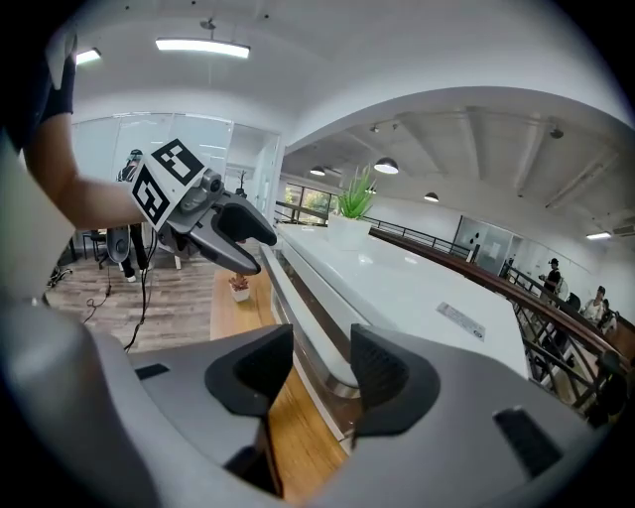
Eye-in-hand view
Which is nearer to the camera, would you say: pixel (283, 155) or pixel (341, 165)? pixel (283, 155)
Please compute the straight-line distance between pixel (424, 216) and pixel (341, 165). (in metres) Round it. 3.6
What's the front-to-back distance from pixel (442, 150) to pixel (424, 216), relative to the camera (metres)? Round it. 2.1
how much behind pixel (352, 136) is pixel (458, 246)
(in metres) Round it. 0.9
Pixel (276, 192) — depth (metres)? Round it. 2.9
